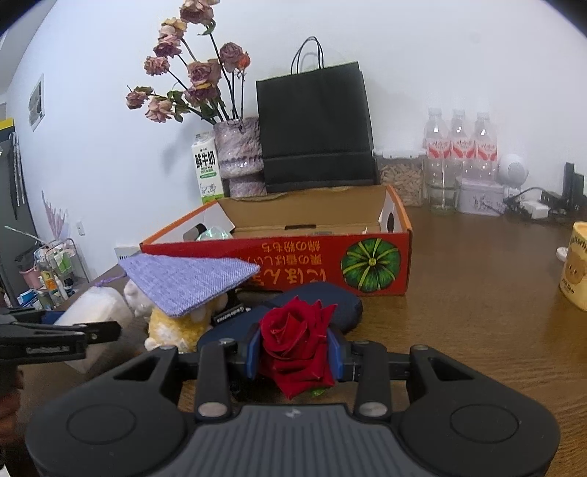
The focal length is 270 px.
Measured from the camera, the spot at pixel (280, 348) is 12 cm away.
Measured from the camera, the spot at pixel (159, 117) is 54 cm away.
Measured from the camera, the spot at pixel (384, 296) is 27 cm away.
